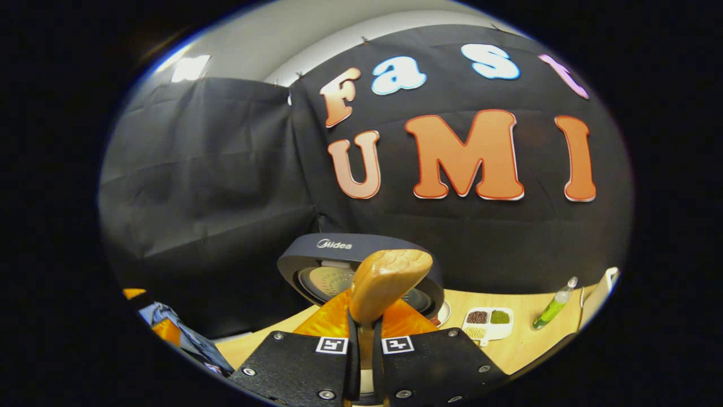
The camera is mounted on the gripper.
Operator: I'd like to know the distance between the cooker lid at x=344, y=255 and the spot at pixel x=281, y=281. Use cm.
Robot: Around 107.1 centimetres, point to point.
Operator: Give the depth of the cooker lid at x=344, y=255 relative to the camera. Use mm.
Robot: Depth: 152 millimetres.
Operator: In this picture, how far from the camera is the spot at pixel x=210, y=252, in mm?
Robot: Estimated at 626 millimetres.
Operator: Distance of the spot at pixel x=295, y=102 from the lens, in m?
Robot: The spot at pixel x=295, y=102 sits about 0.827 metres away.
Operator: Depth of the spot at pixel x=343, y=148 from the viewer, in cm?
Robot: Maybe 73.8 centimetres.
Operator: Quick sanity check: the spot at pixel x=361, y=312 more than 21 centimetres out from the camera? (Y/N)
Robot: N
